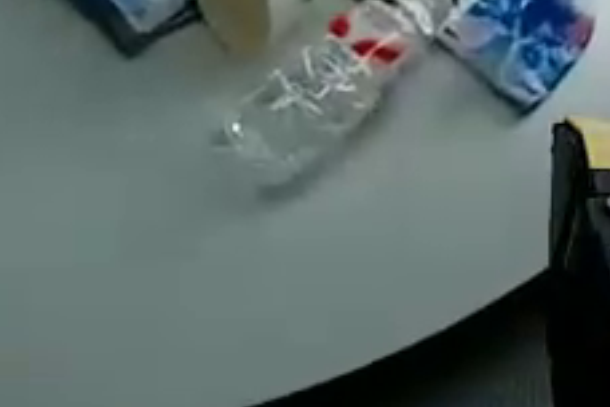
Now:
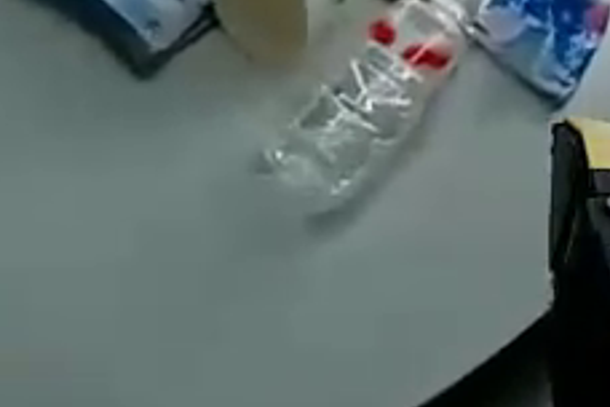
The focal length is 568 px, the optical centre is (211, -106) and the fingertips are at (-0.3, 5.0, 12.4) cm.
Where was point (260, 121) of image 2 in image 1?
[225, 102]
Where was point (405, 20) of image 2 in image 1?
[363, 17]
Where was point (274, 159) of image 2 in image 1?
[231, 132]
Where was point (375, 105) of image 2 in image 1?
[326, 92]
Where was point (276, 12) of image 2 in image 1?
[245, 5]
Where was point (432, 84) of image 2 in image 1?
[382, 76]
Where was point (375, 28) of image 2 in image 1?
[335, 23]
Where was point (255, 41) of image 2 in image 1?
[230, 32]
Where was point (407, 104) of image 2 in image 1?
[352, 91]
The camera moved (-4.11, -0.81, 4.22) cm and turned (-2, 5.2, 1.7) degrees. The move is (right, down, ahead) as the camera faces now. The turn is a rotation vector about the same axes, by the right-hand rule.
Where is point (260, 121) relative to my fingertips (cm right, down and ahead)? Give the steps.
Same point in image 1: (225, 102)
Lens distortion: significant, but it mostly cancels in the depth
Without the rotation = (225, 102) rotated by (2, -5.2, -1.7) degrees = (179, 80)
Shift in x = 179 - 260 = -81 px
Pixels from centre = 179 - 211 = -32 px
Depth = (focal length * move right - pixels from centre * move ahead) / shift = (568 * (-4.11) - (-32) * 4.22) / (-81) = (-2334.48 - (-135.04)) / (-81) = -2199.44 / (-81) = 27.2 cm
Right of the camera ≈ 2.5 cm
Down from the camera ≈ 11.6 cm
Offset = (right, down, depth) - fingertips = (2.5, 11.6, 27.2) - (-0.3, 5.0, 12.4) = (2.8, 6.6, 14.8) cm
Would closing now pinch that exact spot? no
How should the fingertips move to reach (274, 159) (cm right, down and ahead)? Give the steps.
Same point in image 1: (231, 132)
Lens distortion: significant, but it mostly cancels in the depth
Without the rotation = (231, 132) rotated by (2, -5.2, -1.7) degrees = (186, 109)
Shift in x = 186 - 274 = -88 px
Pixels from centre = 186 - 211 = -25 px
Depth = (focal length * move right - pixels from centre * move ahead) / shift = (568 * (-4.11) - (-25) * 4.22) / (-88) = (-2334.48 - (-105.5)) / (-88) = -2228.98 / (-88) = 25.3 cm
Right of the camera ≈ 3.0 cm
Down from the camera ≈ 12.9 cm
Offset = (right, down, depth) - fingertips = (3.0, 12.9, 25.3) - (-0.3, 5.0, 12.4) = (3.3, 7.9, 12.9) cm
Would closing now pinch that exact spot? no
